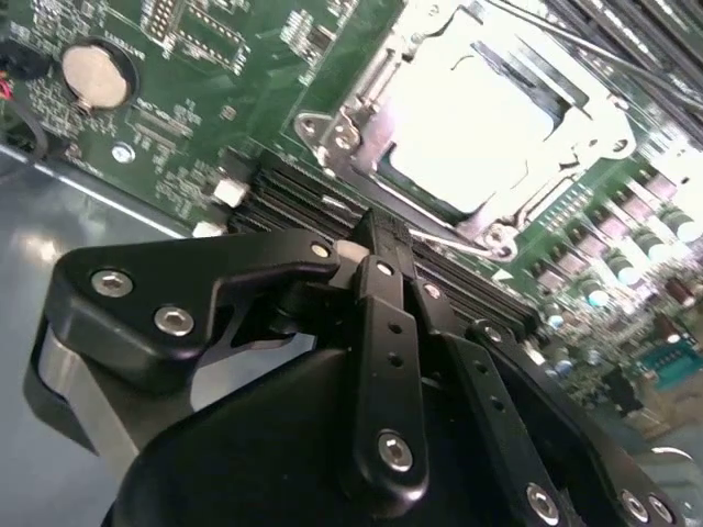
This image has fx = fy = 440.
(1) So how much further back is the spot at pixel (x=547, y=223) than the motherboard located at (x=221, y=99), then?
Solution: approximately 1.0 inches
(2) What's the as-the-crow-flies distance from the spot at pixel (x=649, y=508) to the motherboard located at (x=221, y=99)?
Solution: approximately 6.2 inches
(3) I'd like the distance from the camera to the spot at pixel (x=64, y=234).
Solution: approximately 5.8 inches
(4) Which is at a greater distance from the camera, the spot at pixel (x=289, y=169) or the spot at pixel (x=649, y=508)?
Solution: the spot at pixel (x=289, y=169)
